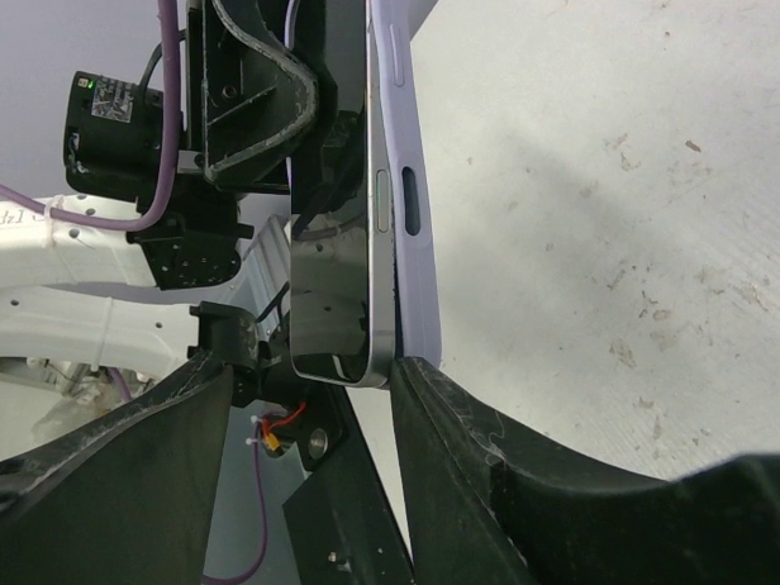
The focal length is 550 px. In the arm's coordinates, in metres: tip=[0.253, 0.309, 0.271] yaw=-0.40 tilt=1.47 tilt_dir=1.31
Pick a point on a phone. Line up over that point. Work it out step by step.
Phone: pixel (343, 314)
Spot straight below the gripper: (714, 481)
Offset right in the image ~ -0.004 m
Offset up in the image ~ 0.021 m
Image right, in the arm's axes = (cos(yaw), sin(yaw)) = (cos(-0.40), sin(-0.40)) = (0.921, -0.389)
Image up, in the arm's axes = (-sin(yaw), cos(yaw)) = (0.389, 0.921)
Move = offset right * image right + offset up * image up = -0.004 * (0.921, -0.389) + 0.021 * (0.389, 0.921) = (0.004, 0.021) m
New position = tip + move = (0.253, 0.309) + (0.004, 0.021) = (0.257, 0.330) m
Length of the move = sqrt(0.004**2 + 0.021**2) = 0.021 m
Lined up already (within 0.02 m)? 0.021 >= 0.02, so no
